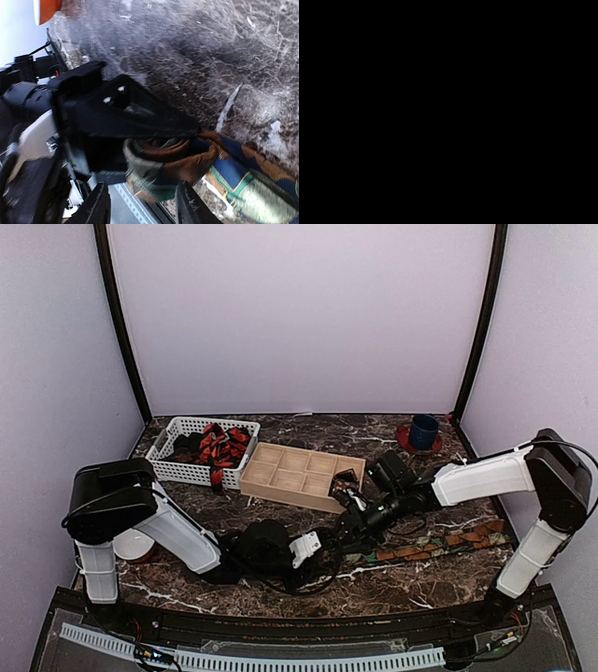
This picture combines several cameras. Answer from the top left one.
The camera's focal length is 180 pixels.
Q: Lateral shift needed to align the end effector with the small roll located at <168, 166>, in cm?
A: right by 1.5 cm
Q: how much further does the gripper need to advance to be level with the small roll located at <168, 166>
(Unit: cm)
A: roughly 1.1 cm
